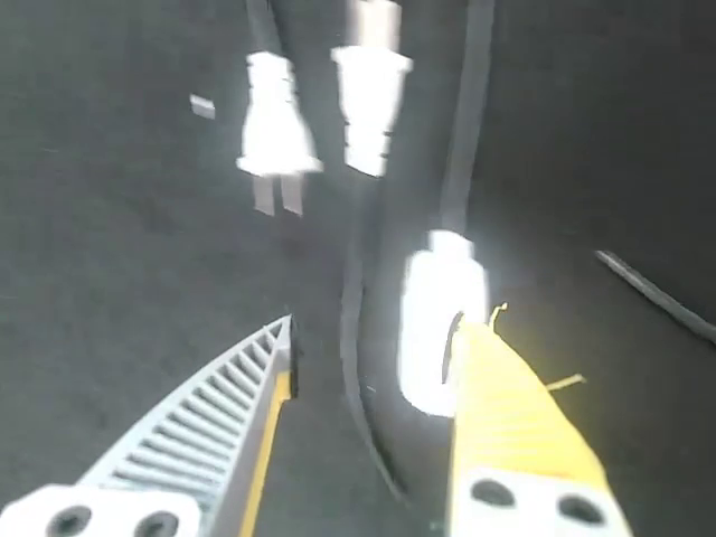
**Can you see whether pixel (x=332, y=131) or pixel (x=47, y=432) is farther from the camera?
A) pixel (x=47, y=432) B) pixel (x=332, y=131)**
A)

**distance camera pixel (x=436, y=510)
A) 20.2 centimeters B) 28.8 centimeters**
A)

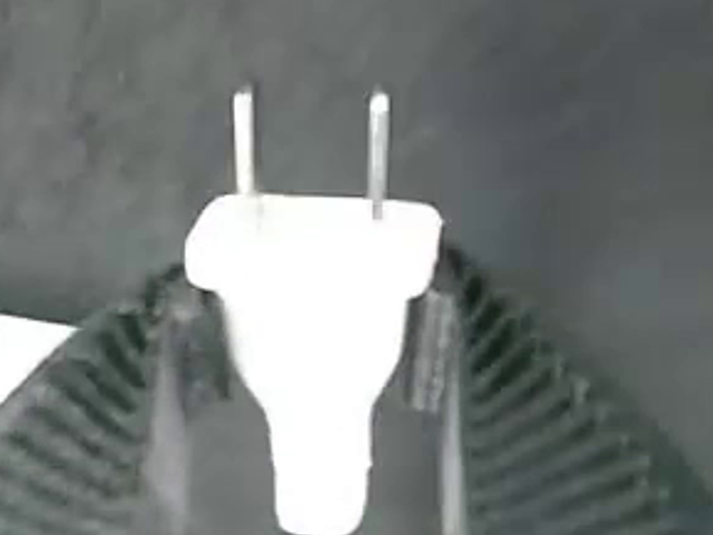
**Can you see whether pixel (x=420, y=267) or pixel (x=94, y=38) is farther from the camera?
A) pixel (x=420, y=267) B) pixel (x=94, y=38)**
B)

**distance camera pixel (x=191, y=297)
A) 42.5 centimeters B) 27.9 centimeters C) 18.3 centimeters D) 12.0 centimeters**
D)

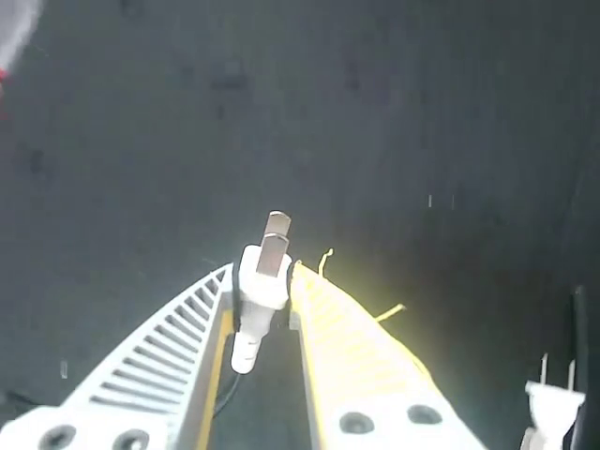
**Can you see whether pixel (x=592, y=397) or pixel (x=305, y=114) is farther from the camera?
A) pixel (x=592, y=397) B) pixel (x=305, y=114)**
B)

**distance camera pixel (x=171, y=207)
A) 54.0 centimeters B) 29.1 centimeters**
B)

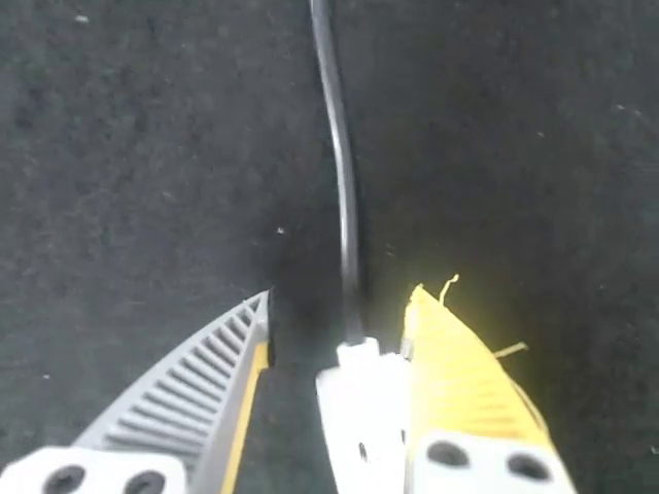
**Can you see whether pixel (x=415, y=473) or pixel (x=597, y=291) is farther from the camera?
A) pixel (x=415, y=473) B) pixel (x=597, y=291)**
B)

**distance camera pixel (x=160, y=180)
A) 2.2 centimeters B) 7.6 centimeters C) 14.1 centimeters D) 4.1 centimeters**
C)

